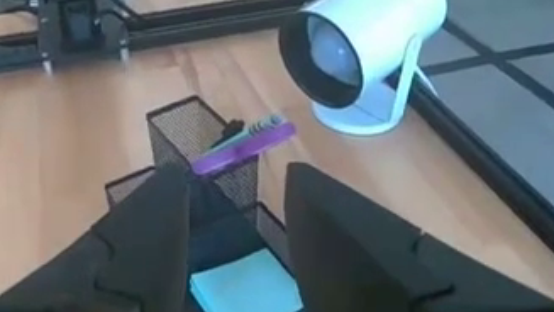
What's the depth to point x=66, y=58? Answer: 27.9 inches.
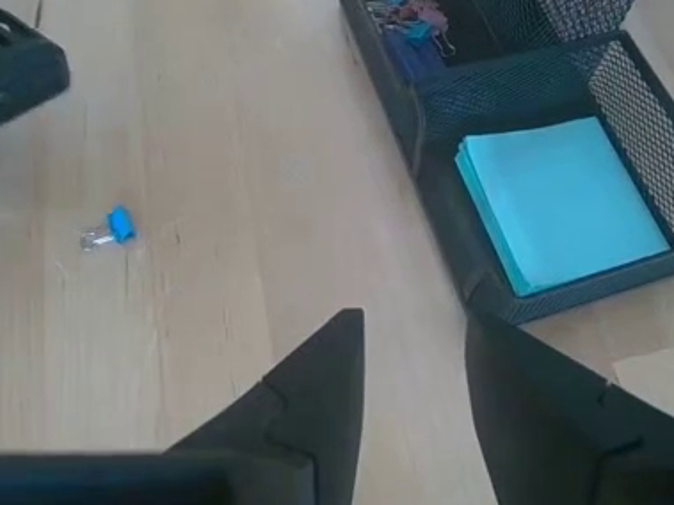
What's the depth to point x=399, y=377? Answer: 9.3 inches.
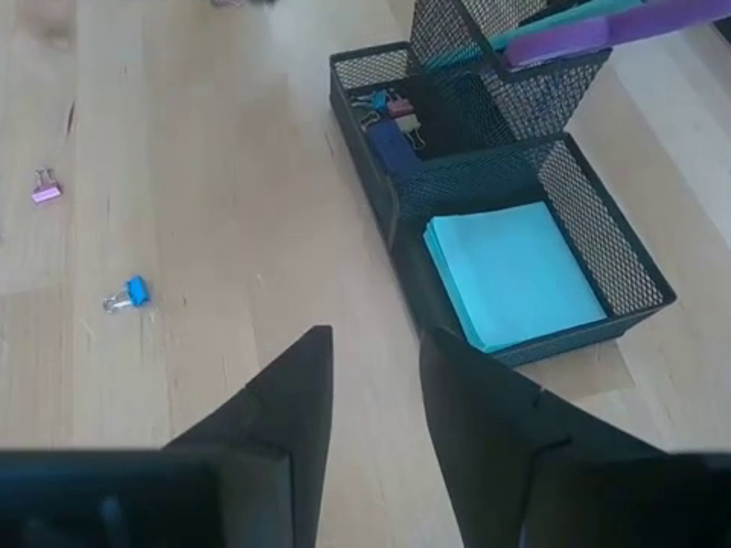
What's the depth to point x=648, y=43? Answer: 14.8 inches.
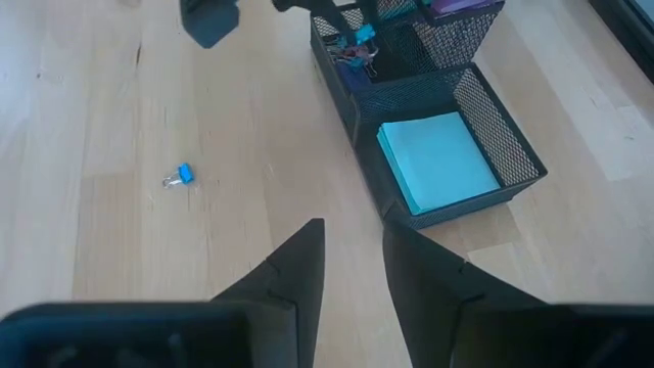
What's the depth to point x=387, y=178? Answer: 10.2 inches.
